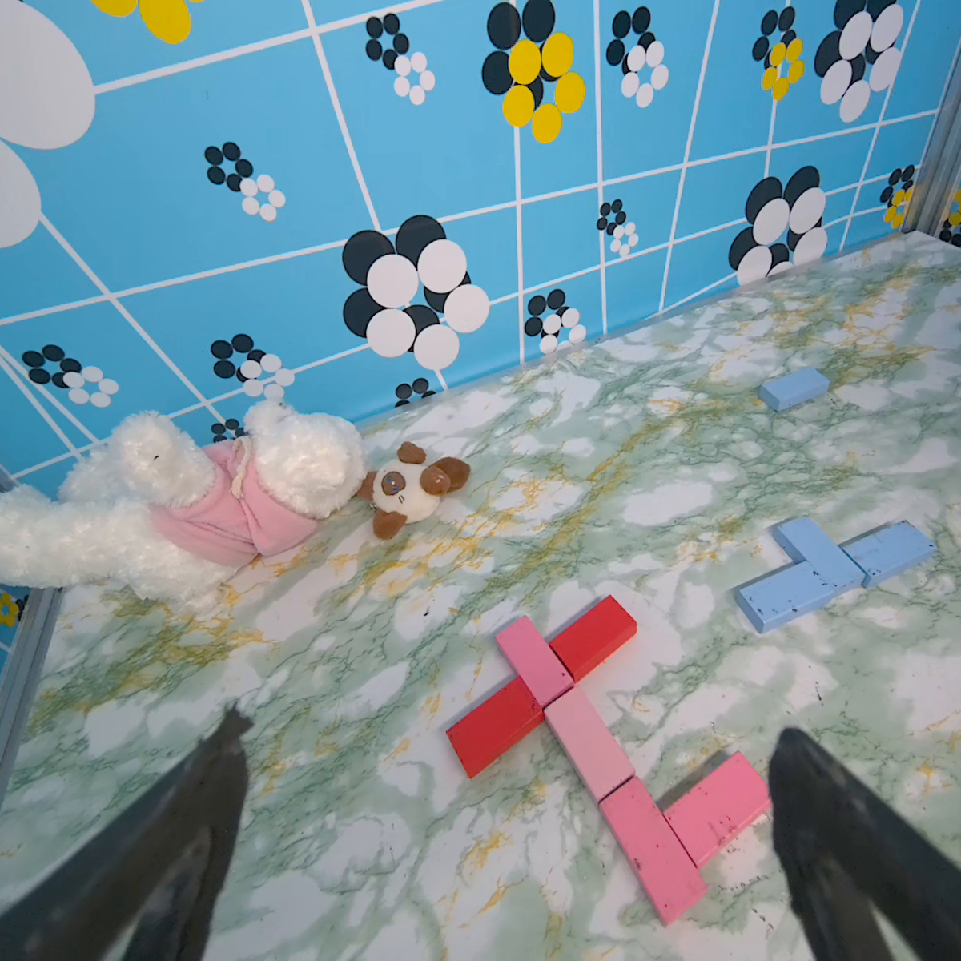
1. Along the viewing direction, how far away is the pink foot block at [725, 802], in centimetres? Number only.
31.5
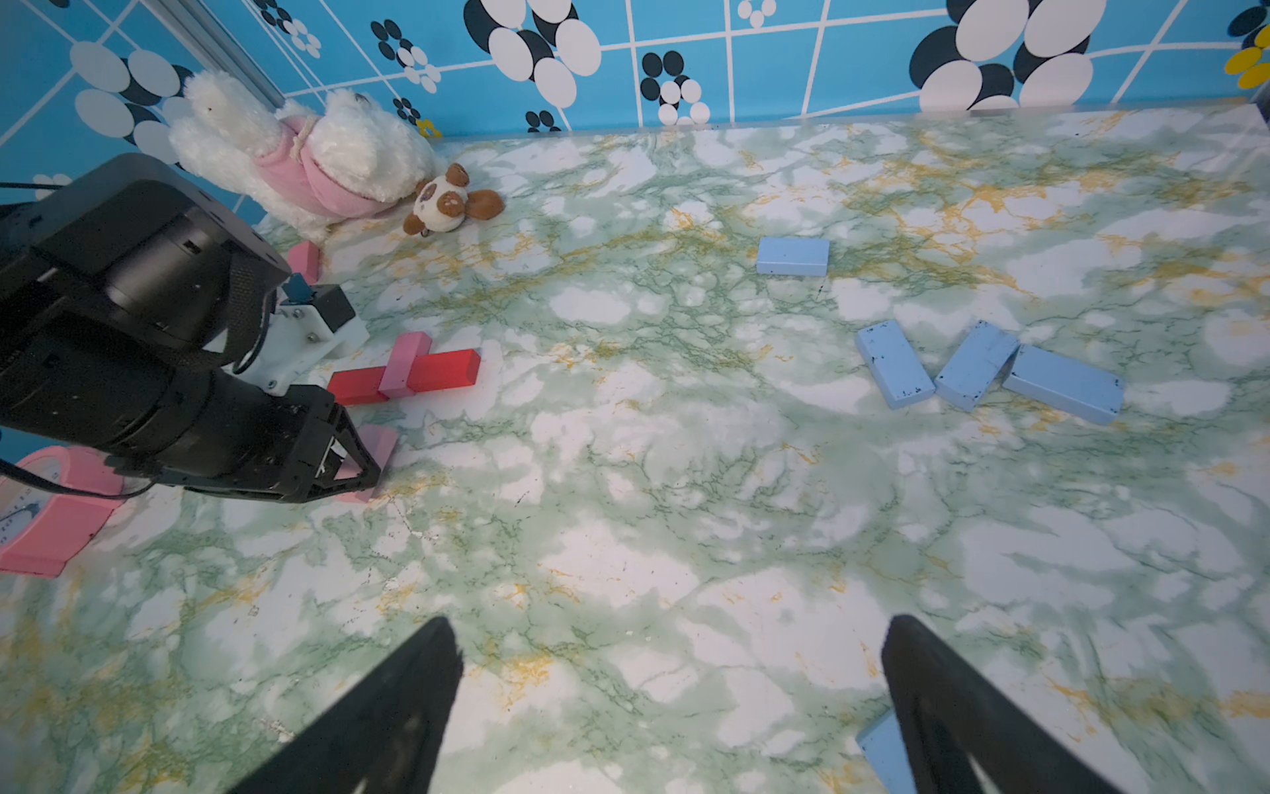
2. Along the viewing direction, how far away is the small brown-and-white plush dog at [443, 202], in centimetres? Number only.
49.2
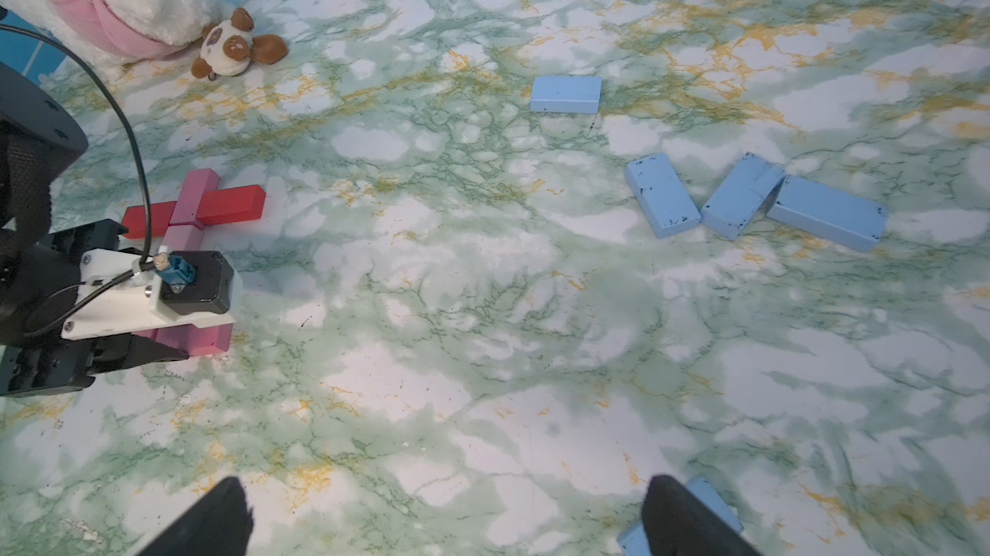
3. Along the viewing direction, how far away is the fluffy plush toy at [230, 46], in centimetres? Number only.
47.4
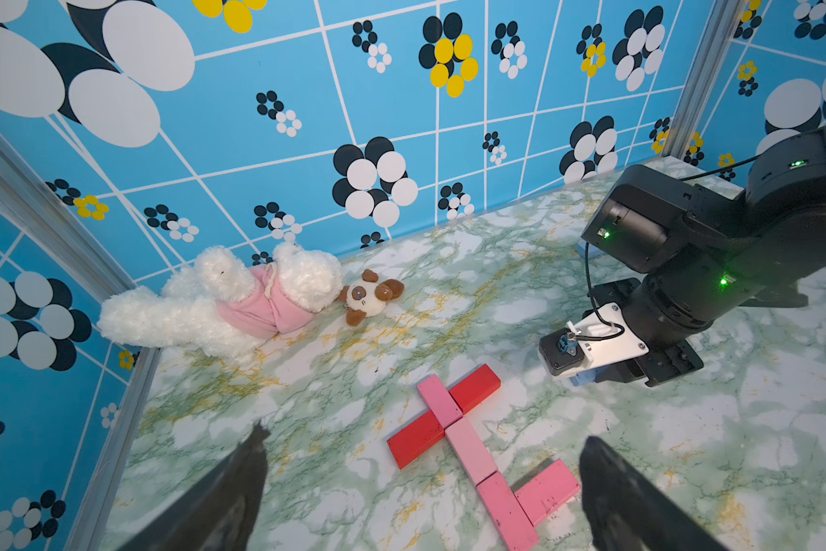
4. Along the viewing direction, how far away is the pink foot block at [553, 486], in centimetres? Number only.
32.0
